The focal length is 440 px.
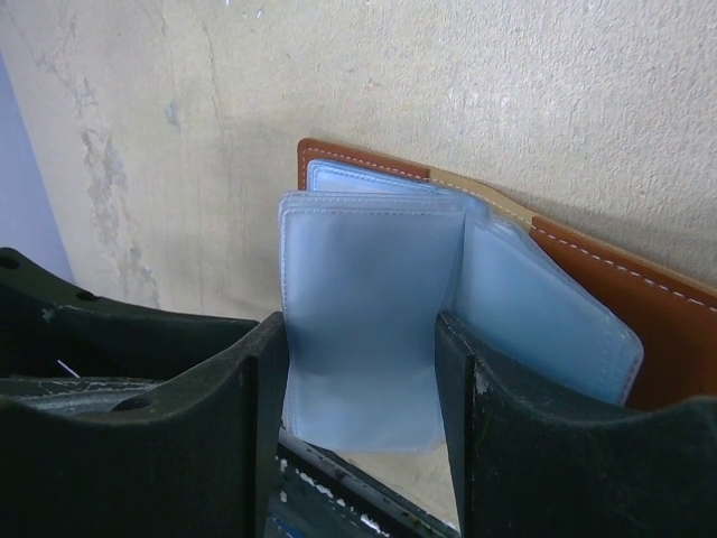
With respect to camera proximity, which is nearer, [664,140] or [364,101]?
[664,140]

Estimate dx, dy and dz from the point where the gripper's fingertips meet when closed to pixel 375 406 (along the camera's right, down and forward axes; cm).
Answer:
(0.5, 2.9, 0.0)

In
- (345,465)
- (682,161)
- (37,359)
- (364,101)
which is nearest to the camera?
(682,161)

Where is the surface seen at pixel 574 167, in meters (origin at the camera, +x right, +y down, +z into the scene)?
(0.054, -0.028, 0.114)

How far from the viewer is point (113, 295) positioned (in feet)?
1.427

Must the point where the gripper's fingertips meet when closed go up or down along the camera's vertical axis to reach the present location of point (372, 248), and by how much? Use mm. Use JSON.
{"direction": "up", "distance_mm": 24}

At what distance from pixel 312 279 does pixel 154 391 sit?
6.0 centimetres

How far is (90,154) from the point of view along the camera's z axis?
35.2 centimetres

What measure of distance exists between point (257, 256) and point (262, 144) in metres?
0.060

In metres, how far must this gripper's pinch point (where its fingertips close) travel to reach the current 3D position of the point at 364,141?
0.064

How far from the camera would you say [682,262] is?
0.104 metres

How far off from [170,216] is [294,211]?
193 mm

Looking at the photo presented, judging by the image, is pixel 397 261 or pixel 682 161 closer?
pixel 682 161

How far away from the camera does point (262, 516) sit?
0.106 metres

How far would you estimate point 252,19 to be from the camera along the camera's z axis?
177 millimetres

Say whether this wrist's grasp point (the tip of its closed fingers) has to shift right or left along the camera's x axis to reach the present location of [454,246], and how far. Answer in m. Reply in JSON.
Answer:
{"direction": "right", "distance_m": 0.027}

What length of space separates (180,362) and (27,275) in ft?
0.235

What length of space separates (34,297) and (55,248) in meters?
0.436

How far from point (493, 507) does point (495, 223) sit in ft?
0.236

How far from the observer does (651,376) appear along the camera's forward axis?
108mm

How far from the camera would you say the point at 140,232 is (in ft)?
1.088

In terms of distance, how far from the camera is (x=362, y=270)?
0.132 meters

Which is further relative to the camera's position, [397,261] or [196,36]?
[196,36]

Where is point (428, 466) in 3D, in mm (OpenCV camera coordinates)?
(27, 84, 192)

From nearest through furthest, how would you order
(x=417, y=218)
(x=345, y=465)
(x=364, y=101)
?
(x=417, y=218) → (x=364, y=101) → (x=345, y=465)

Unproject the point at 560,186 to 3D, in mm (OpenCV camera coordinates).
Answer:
(52, -24, 118)

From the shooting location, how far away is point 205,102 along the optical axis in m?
0.219
